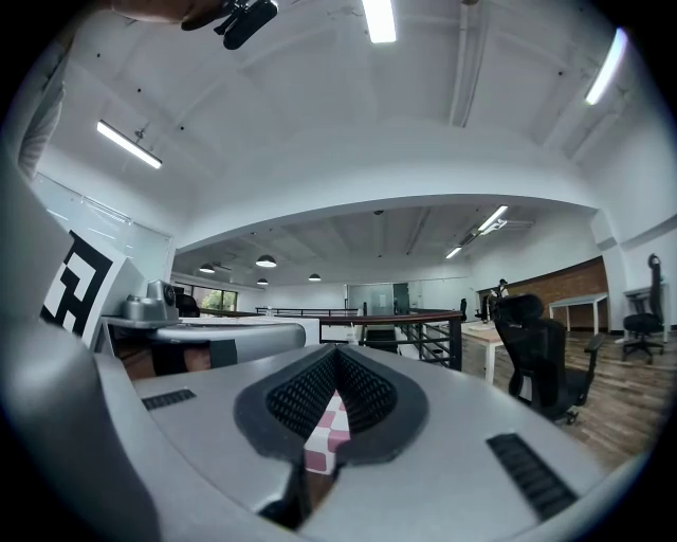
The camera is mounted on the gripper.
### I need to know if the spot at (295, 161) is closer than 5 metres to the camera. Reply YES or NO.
YES

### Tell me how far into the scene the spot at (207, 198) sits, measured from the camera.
2.62 metres

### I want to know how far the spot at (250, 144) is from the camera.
2.15 metres

